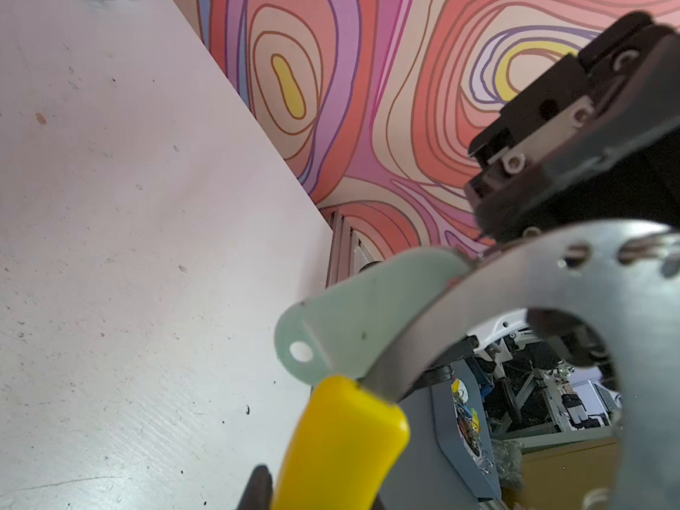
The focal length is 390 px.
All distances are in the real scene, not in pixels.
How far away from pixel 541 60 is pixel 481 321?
61.7 centimetres

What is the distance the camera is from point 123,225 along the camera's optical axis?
0.280 metres

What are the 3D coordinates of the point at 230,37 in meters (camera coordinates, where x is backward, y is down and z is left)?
(-0.584, -0.302, 0.165)

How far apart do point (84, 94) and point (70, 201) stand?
10.1 centimetres

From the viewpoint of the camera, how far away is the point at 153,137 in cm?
35.0

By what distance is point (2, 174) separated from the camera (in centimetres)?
21.8

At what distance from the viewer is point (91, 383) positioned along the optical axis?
21.5 cm

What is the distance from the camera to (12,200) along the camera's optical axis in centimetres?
21.7

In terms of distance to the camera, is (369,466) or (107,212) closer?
(369,466)

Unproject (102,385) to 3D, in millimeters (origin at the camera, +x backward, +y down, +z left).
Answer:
(-220, 73, 141)

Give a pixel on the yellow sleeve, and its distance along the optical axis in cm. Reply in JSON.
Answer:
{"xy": [331, 470], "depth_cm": 6.5}

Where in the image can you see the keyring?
[643, 311]

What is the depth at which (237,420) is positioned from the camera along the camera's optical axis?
0.993 feet

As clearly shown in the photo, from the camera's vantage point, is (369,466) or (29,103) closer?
(369,466)

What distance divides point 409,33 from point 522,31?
147mm

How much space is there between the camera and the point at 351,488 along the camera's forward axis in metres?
0.066

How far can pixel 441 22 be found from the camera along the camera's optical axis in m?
0.559

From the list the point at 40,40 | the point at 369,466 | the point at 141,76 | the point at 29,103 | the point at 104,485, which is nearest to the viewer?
the point at 369,466

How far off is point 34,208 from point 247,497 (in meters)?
0.238
